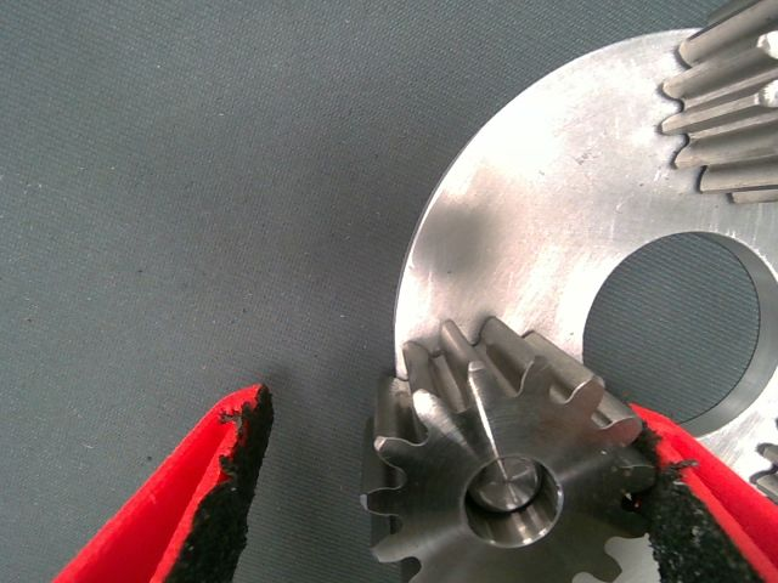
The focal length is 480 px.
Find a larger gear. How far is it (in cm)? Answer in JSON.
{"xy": [503, 468], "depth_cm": 8.1}
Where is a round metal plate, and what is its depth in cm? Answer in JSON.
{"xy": [565, 185], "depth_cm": 10.2}
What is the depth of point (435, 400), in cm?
7.7
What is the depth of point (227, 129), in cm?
10.2
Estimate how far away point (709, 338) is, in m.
0.12
